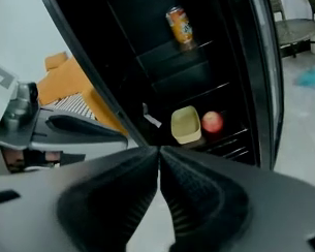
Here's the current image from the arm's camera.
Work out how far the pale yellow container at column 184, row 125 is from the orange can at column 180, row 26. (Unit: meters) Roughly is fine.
Looks like 0.41 m.
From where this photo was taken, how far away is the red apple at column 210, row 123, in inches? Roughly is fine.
Its depth is about 22 in.
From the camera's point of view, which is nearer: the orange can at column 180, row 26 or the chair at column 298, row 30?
The orange can is nearer.
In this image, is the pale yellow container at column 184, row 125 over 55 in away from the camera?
No.
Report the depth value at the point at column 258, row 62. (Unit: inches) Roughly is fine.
Somewhere near 11 in.
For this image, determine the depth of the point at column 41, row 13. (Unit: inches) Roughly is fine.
It's roughly 45 in from the lens.
